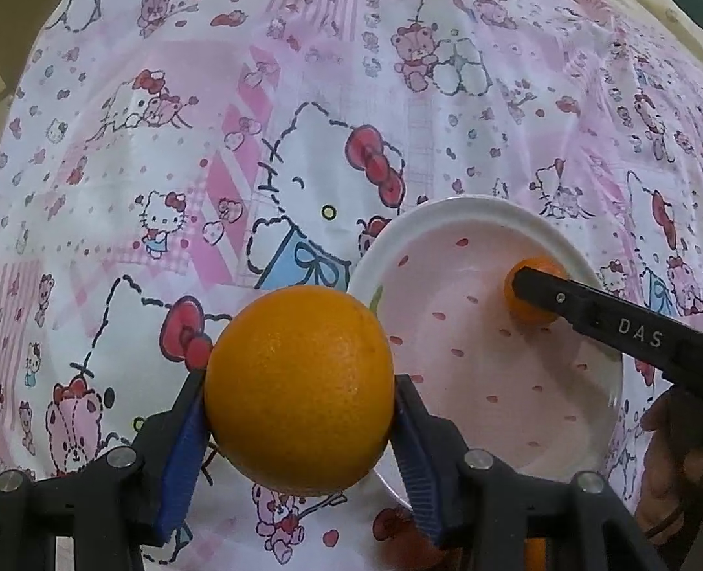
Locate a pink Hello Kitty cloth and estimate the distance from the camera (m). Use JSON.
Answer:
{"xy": [297, 60], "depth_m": 0.253}

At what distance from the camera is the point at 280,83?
0.784 feet

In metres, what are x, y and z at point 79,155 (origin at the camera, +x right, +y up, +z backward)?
(-0.170, 0.084, -0.200)

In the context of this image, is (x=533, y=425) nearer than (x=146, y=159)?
No

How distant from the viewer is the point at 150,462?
0.07 metres

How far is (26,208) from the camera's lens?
196 mm

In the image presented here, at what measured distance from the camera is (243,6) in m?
0.25

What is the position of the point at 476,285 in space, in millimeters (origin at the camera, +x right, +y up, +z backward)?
(81, 0, -248)

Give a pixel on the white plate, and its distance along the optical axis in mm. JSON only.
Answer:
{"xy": [452, 219], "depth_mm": 240}

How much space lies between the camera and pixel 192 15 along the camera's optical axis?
0.24m

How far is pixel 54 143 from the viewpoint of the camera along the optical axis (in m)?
0.21

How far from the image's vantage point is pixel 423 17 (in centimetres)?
30.0

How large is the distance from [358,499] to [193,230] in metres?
0.17

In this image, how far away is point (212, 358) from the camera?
97mm

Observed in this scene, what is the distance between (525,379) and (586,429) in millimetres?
57

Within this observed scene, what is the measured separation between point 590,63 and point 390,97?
0.30 m

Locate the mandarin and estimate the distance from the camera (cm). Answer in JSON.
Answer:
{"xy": [518, 302], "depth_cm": 23.0}

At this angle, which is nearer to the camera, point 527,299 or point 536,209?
point 527,299

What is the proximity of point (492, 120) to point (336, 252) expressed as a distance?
16.4cm

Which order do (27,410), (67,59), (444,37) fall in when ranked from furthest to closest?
(444,37) → (67,59) → (27,410)
